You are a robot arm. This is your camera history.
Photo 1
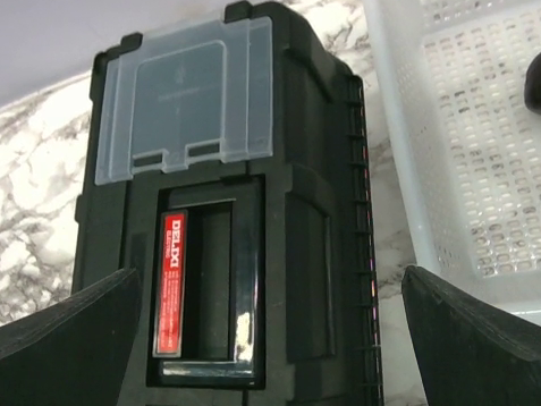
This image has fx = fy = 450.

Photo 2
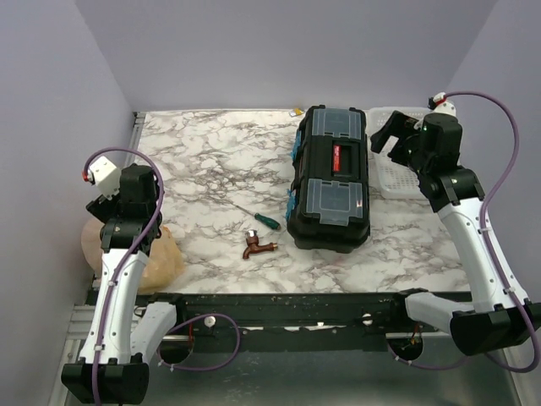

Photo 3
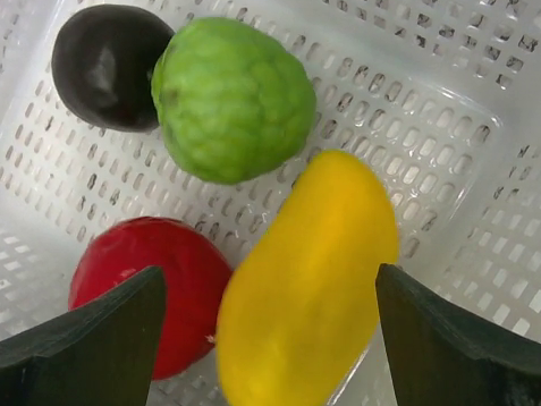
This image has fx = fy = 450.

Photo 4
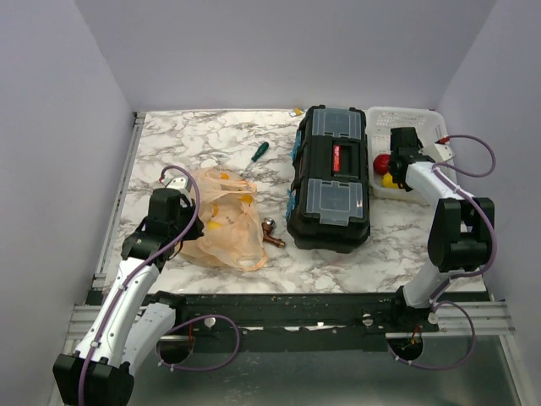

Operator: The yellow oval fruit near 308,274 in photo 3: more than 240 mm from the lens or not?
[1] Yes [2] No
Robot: 2
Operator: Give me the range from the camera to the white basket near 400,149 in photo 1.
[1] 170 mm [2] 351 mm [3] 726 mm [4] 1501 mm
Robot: 2
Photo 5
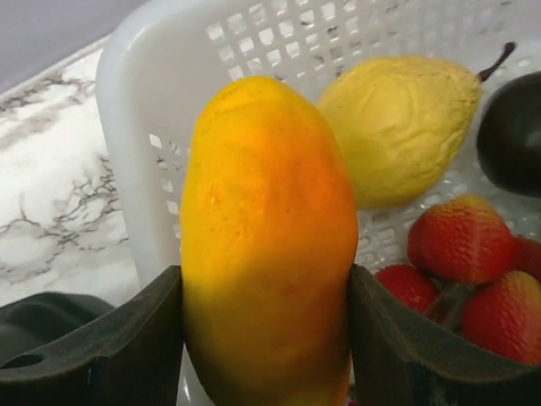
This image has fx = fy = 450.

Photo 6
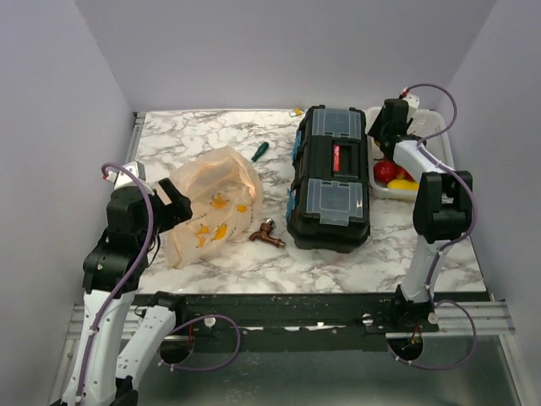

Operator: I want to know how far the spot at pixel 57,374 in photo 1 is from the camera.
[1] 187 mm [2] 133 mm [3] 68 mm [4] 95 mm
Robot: 4
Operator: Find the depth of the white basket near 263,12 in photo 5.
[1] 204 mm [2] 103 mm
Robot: 1
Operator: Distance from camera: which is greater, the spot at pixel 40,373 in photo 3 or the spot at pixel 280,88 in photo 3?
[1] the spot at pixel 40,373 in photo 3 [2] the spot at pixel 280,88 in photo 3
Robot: 2
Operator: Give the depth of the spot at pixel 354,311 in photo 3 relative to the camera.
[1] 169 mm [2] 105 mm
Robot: 1
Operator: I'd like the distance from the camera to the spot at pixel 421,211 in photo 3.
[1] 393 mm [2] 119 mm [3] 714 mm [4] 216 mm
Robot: 4
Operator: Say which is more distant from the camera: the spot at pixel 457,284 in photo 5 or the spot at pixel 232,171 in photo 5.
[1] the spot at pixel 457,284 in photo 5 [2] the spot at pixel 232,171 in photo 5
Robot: 1
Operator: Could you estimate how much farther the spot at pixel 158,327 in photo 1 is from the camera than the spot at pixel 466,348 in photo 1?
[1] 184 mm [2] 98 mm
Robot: 1
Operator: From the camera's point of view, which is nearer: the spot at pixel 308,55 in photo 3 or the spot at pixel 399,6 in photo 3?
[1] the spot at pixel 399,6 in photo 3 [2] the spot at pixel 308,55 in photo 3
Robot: 1
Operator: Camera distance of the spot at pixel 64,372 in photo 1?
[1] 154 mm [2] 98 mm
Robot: 2
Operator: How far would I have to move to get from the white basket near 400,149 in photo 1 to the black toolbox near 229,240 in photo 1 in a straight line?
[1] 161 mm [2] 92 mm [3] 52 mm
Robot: 1
